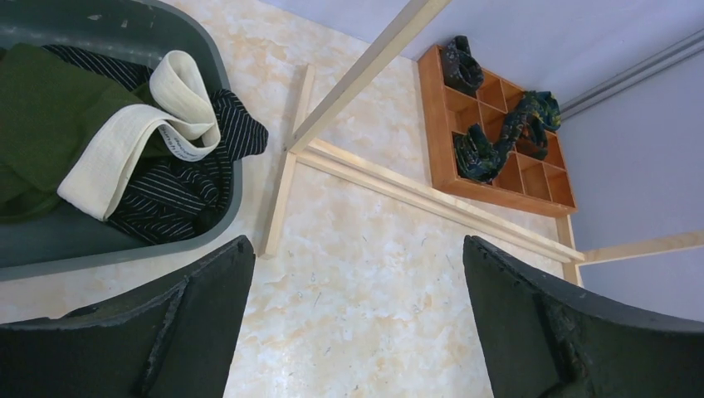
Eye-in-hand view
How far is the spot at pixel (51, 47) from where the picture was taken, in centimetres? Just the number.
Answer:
30.6
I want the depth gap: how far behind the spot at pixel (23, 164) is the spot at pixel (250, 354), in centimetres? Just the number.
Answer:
9.4
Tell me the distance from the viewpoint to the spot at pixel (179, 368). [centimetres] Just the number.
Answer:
8.7
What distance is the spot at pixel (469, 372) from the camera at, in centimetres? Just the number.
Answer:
49.4
